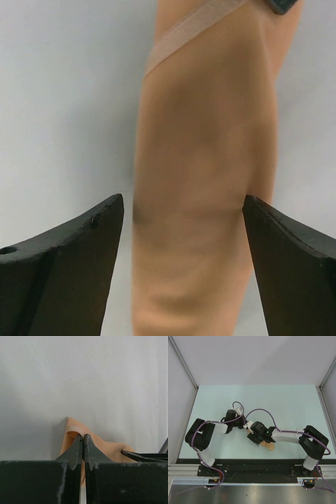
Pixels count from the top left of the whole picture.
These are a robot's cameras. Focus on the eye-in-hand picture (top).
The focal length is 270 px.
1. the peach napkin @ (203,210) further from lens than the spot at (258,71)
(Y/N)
Y
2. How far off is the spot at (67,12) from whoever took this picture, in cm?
13.9 cm
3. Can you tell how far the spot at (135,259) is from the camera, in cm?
16.4 cm
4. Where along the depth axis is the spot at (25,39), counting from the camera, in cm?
14.0 cm
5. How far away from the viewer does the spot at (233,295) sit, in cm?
17.0 cm
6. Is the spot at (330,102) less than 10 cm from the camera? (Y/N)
N
